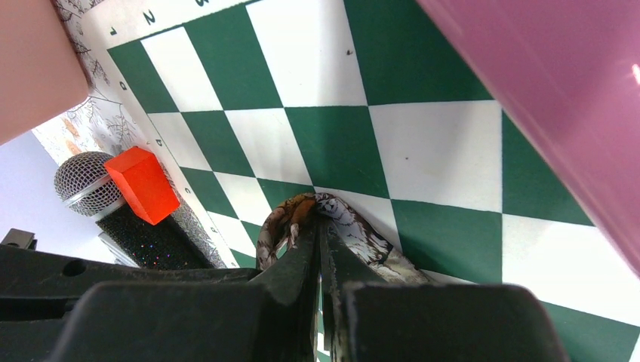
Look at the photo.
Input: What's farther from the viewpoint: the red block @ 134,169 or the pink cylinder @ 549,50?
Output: The red block.
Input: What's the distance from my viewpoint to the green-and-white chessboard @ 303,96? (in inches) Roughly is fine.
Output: 5 inches.
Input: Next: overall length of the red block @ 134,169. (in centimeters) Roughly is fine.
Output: 5 centimeters.
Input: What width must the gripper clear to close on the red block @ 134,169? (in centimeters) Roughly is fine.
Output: 3 centimeters.
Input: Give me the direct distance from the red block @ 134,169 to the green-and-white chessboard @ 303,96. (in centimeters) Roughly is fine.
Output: 16 centimeters.
